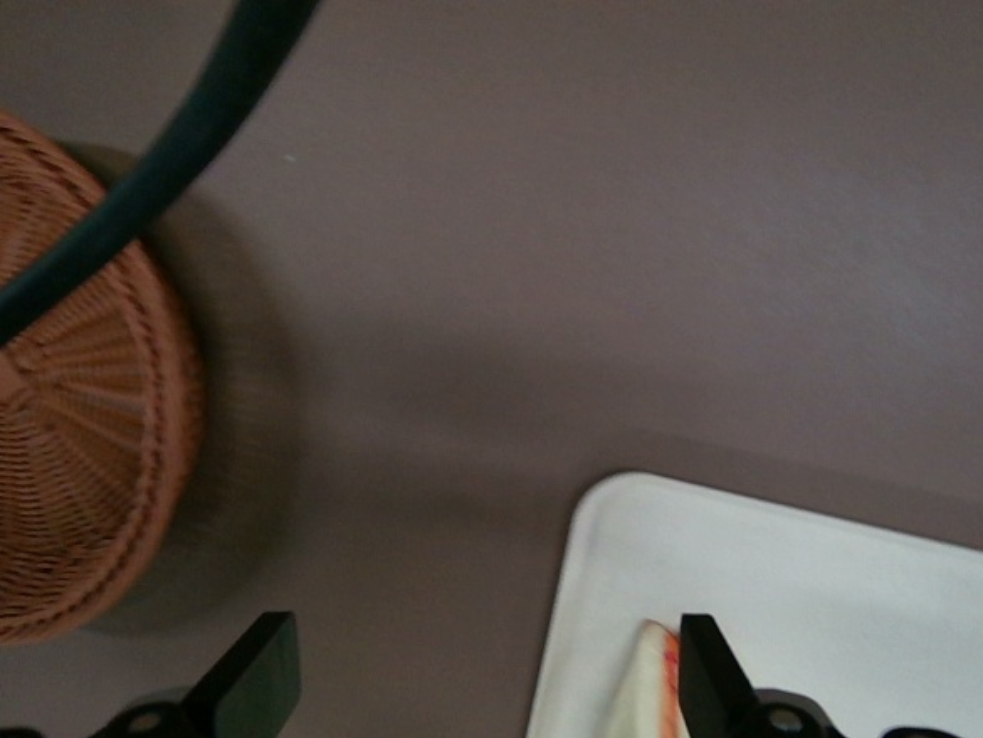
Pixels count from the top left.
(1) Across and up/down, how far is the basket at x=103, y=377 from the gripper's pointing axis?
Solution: 23.7 centimetres to the left / 3.7 centimetres up
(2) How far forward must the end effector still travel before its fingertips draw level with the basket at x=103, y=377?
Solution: Approx. 21.7 centimetres
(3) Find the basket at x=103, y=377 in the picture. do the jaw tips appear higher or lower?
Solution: Lower
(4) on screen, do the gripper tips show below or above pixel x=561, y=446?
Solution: Below
